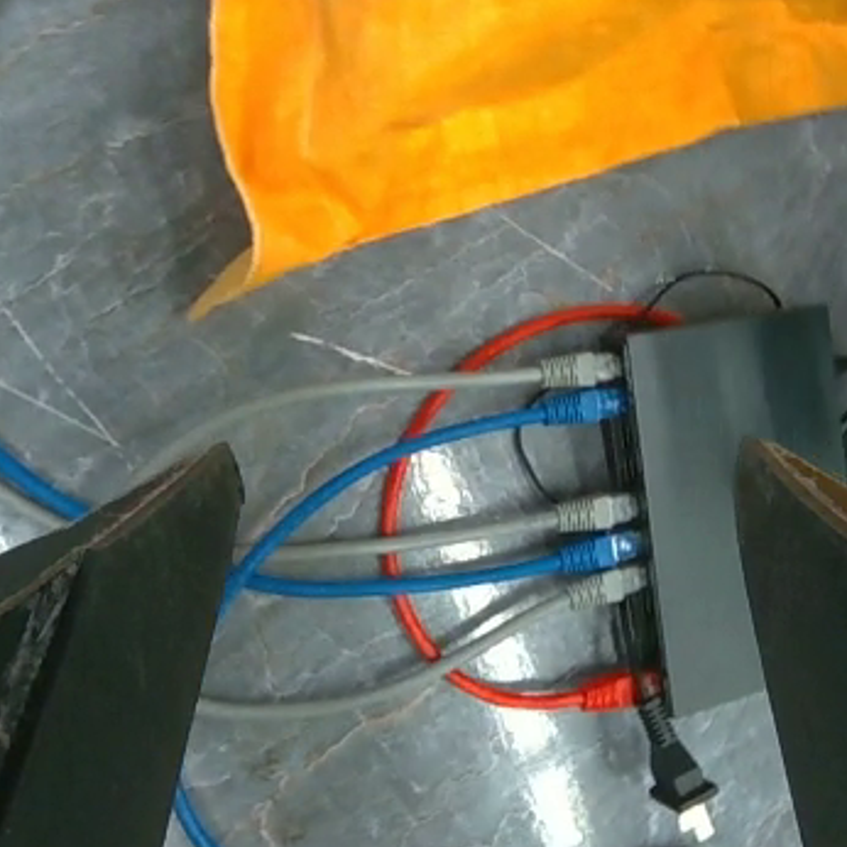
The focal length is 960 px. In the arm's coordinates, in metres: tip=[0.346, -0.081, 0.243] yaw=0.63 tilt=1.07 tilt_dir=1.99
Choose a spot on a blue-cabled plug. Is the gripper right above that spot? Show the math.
Blue-cabled plug: pixel (603, 402)
Spot straight below the gripper: (276, 481)
Gap right in the picture ≈ 0.124 m
Gap up in the picture ≈ 0.031 m
Picture right, in the arm's axes = (cos(yaw), sin(yaw)) = (cos(0.63), sin(0.63)) = (0.808, 0.589)
Picture up, in the arm's axes = (-sin(yaw), cos(yaw)) = (-0.589, 0.808)
Move = gap right * picture right + gap up * picture up = 0.124 * (0.808, 0.589) + 0.031 * (-0.589, 0.808) = (0.082, 0.098) m
New position = tip + move = (0.346, -0.081) + (0.082, 0.098) = (0.428, 0.017) m
Distance to move = sqrt(0.082^2 + 0.098^2) = 0.128 m
Lined up (within 0.02 m)? 0.128 >= 0.02, so no
